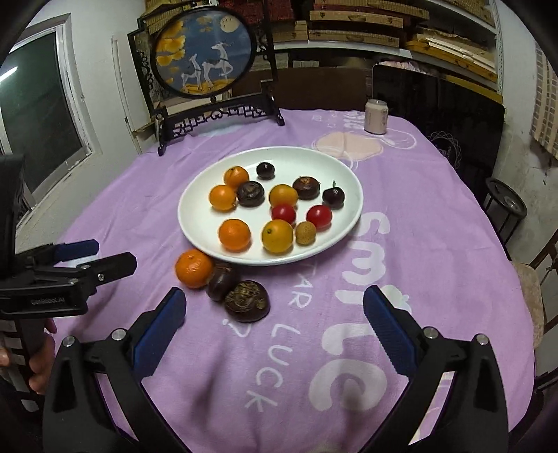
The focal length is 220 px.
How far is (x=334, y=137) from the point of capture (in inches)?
18.94

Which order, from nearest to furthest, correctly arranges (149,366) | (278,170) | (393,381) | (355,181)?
1. (149,366)
2. (393,381)
3. (355,181)
4. (278,170)

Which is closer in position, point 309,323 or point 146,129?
point 309,323

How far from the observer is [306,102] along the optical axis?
1.116 m

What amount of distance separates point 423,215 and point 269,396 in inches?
11.83

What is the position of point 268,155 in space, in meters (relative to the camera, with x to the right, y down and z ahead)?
(-0.014, -0.133, 0.379)

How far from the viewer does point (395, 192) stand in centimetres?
30.5

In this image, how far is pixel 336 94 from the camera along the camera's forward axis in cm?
103.5

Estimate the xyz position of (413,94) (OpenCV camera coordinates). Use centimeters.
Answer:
(186.3, -181.2, 205.2)

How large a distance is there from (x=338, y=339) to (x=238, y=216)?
0.204m

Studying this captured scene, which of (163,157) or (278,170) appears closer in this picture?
(278,170)

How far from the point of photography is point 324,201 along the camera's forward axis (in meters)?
0.286

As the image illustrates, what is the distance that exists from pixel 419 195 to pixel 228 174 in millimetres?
309

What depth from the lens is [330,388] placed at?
0.138 m

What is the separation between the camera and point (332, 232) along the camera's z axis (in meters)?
0.248

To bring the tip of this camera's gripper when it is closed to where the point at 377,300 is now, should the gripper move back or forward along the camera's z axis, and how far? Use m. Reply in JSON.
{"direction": "back", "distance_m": 0.035}

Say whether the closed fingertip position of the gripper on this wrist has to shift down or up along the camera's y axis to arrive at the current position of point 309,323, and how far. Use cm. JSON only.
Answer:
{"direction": "down", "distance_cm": 5.4}

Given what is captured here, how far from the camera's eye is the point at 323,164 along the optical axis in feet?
1.125

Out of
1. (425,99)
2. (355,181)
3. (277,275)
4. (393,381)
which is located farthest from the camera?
(425,99)

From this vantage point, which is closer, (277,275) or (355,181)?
(277,275)

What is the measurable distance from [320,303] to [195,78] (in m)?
0.646

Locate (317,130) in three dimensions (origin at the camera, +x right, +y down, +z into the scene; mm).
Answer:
(110, -263, 528)

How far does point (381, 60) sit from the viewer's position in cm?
88.0

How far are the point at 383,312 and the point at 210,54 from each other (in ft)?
2.241

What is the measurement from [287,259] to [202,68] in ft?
1.966

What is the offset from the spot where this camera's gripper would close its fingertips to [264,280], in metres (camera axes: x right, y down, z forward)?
(-0.014, 0.020, 0.096)

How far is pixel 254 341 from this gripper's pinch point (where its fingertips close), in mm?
88
